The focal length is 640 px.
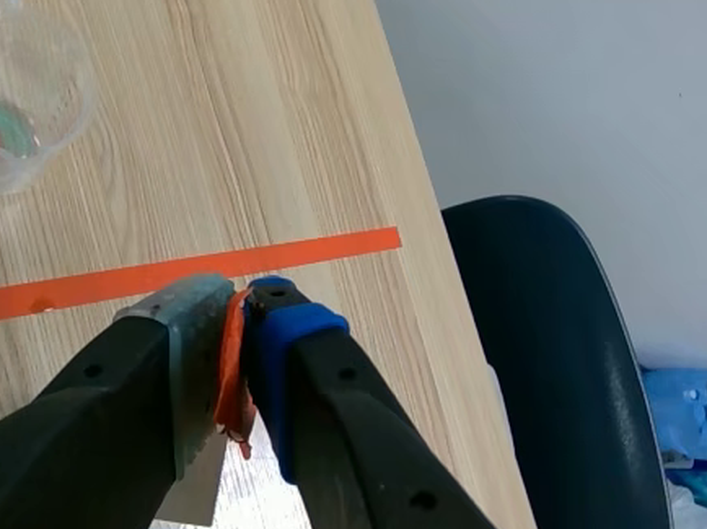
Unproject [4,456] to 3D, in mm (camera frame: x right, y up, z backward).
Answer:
(-38, -21, -65)

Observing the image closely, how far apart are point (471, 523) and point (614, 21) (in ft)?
3.510

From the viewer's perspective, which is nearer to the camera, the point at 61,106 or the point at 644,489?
the point at 61,106

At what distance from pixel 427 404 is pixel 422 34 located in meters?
0.726

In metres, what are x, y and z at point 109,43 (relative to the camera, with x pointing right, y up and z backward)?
(-0.181, 0.164, -0.463)

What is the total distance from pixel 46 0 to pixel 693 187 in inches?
46.55

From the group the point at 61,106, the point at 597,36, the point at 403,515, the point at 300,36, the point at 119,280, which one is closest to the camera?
the point at 403,515

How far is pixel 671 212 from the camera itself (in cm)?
132.8

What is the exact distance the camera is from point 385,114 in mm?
623

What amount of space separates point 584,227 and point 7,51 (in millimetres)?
1263

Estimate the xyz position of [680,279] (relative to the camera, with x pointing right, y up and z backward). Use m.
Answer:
(0.749, -0.035, -1.522)

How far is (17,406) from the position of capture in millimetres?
363

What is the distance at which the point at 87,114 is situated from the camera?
34.6cm

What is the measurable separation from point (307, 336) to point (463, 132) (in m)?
1.213

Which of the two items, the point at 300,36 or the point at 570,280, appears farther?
the point at 570,280

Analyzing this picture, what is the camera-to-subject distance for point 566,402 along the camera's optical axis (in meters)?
0.630

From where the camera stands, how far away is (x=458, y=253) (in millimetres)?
659

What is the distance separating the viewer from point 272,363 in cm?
10.4

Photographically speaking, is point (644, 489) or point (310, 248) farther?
point (644, 489)

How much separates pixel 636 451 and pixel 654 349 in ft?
4.446

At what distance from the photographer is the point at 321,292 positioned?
0.523 meters

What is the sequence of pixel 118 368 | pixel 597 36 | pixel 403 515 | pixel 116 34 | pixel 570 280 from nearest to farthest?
pixel 403 515 → pixel 118 368 → pixel 116 34 → pixel 570 280 → pixel 597 36

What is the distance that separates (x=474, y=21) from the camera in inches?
40.91
